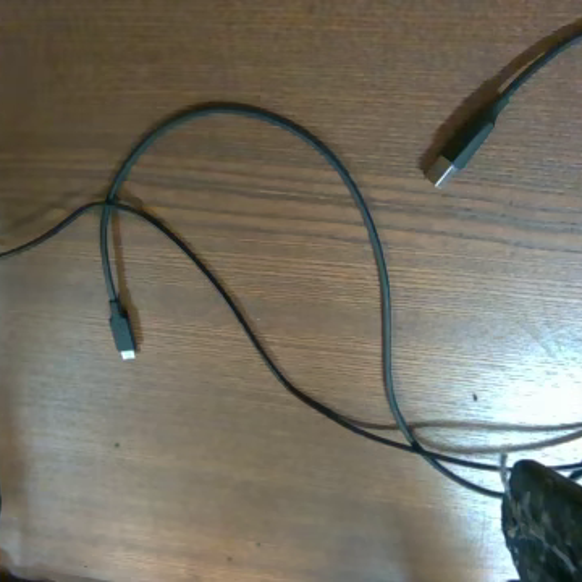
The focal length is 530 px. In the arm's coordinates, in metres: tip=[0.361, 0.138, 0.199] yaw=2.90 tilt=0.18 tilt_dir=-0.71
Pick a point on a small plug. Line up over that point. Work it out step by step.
Small plug: at (118, 314)
Where the gripper would land: (319, 226)
Error right in the image ≈ -0.120 m
Error up in the image ≈ -0.058 m
Image right, in the arm's axes = (cos(yaw), sin(yaw)) = (cos(2.90), sin(2.90)) = (-0.971, 0.239)
Image up, in the arm's axes = (-sin(yaw), cos(yaw)) = (-0.239, -0.971)
Move = error right × image right + error up × image up = -0.120 × (-0.971, 0.239) + (-0.058) × (-0.239, -0.971) = (0.130, 0.028) m
Target = tip + move = (0.361, 0.138) + (0.130, 0.028) = (0.491, 0.166) m
Distance to move = √(0.130² + 0.028²) = 0.133 m
Already lined up (within 0.02 m)? 0.133 ≥ 0.02, so no
